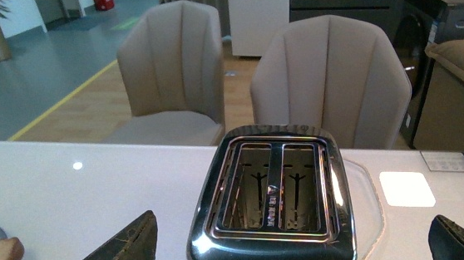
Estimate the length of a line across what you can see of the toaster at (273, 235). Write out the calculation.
Actual size ≈ 15.0 cm
Edges: (189, 235), (355, 235)
Apparent size = 355 − 189 = 166 px
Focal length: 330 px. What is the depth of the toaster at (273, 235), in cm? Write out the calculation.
Depth = focal length × actual size ÷ apparent size = 330 × 15.0 ÷ 166 = 29.8 cm
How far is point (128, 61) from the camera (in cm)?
139.1
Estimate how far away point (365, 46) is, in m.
1.040
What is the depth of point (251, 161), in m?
0.424
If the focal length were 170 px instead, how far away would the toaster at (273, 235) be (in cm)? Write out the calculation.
Depth = focal length × actual size ÷ apparent size = 170 × 15.0 ÷ 166 = 15.4 cm
